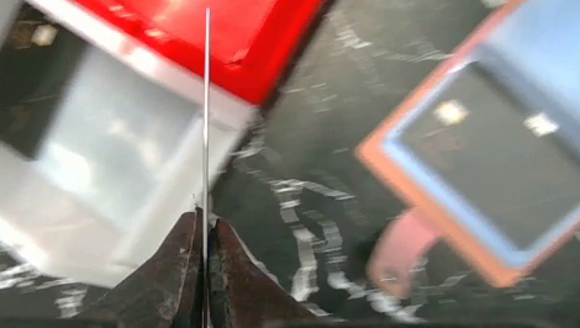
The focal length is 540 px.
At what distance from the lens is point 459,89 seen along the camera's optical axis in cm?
28.3

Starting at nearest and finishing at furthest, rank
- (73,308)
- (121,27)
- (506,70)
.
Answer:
(121,27), (506,70), (73,308)

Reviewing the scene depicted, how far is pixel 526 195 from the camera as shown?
0.930ft

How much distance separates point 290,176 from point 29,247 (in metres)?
0.145

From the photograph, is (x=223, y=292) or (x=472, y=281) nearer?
(x=223, y=292)

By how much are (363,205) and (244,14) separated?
0.412 feet

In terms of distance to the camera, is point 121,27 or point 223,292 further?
point 121,27

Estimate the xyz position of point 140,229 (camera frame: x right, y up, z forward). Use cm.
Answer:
(-7.7, -3.4, 26.7)

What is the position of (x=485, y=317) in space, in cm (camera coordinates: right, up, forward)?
(10.2, -8.1, 29.9)

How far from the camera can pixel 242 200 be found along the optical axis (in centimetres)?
31.1

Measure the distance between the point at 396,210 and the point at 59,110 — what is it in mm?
209

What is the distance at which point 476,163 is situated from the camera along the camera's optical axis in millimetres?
285

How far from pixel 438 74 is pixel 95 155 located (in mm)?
202

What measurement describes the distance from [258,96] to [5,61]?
172mm

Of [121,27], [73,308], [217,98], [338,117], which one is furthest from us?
[73,308]

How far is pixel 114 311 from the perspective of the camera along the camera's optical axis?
7.5cm

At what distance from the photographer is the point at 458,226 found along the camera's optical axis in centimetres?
29.1

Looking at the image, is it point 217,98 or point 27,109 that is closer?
point 217,98

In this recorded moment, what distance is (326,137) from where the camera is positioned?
30.3 cm

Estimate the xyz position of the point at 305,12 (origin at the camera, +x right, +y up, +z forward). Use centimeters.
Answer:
(0.7, 7.5, 26.7)

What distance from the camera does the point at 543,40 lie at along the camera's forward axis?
10.98 inches

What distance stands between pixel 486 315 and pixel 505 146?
0.297 feet

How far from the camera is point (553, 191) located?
0.282 m
